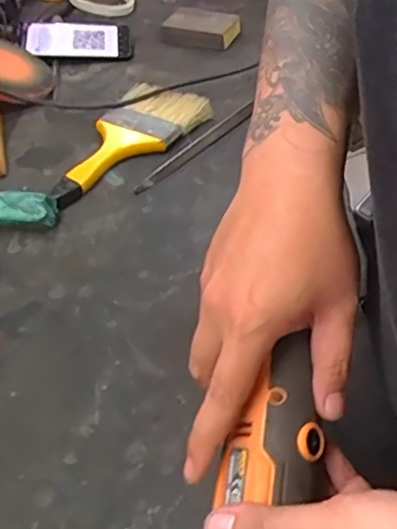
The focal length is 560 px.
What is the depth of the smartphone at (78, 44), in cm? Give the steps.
Edge pixels: (24, 40), (131, 43)
Physical size across the line of sight ≈ 15.6 cm
Size in pixels = sqrt((131 - 24)^2 + (43 - 40)^2) = 107 px
Distance from the camera = focal length * physical size / size in pixels = 560 * 15.6 / 107 = 81.6 cm
